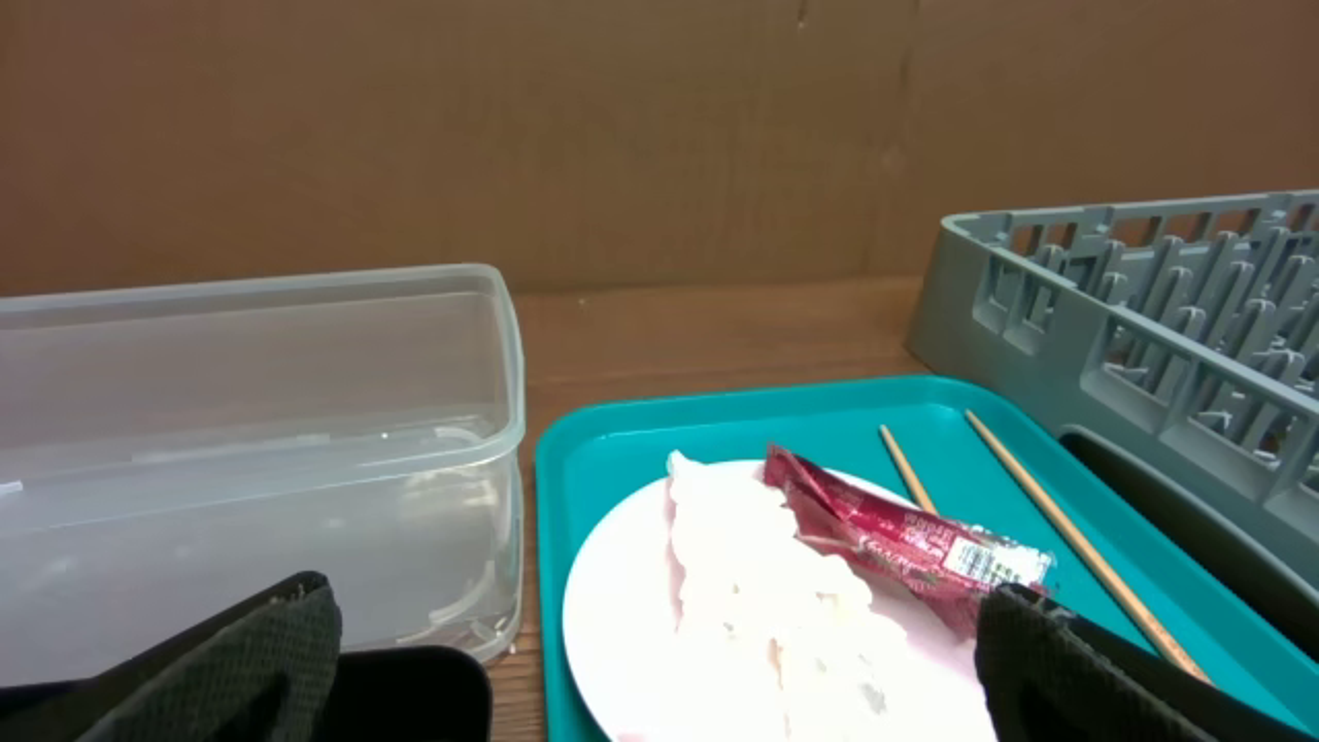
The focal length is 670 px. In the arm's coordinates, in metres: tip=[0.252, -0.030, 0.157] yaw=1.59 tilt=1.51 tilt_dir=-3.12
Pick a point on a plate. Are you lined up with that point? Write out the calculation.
Plate: at (621, 594)
Going straight down, the gripper lands: below the picture
Error right in the picture: about -0.012 m
Error up in the picture: about 0.138 m
Picture right, in the arm's axes = (cos(yaw), sin(yaw)) = (cos(1.59), sin(1.59)) = (-0.019, 1.000)
Picture up, in the arm's axes = (-sin(yaw), cos(yaw)) = (-1.000, -0.019)
Move = error right * picture right + error up * picture up = -0.012 * (-0.019, 1.000) + 0.138 * (-1.000, -0.019) = (-0.138, -0.015) m
Goal = tip + move = (0.252, -0.030) + (-0.138, -0.015) = (0.114, -0.045) m
Distance to move = sqrt((-0.138)^2 + (-0.015)^2) = 0.139 m
Lined up (within 0.02 m)? 0.139 >= 0.02, so no
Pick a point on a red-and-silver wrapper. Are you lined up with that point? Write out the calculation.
Red-and-silver wrapper: at (944, 557)
Going straight down, the gripper lands: below the picture
Error right in the picture: about 0.124 m
Error up in the picture: about 0.141 m
Picture right, in the arm's axes = (cos(yaw), sin(yaw)) = (cos(1.59), sin(1.59)) = (-0.019, 1.000)
Picture up, in the arm's axes = (-sin(yaw), cos(yaw)) = (-1.000, -0.019)
Move = error right * picture right + error up * picture up = 0.124 * (-0.019, 1.000) + 0.141 * (-1.000, -0.019) = (-0.143, 0.121) m
Goal = tip + move = (0.252, -0.030) + (-0.143, 0.121) = (0.109, 0.091) m
Distance to move = sqrt((-0.143)^2 + 0.121^2) = 0.187 m
Lined up (within 0.02 m)? 0.187 >= 0.02, so no
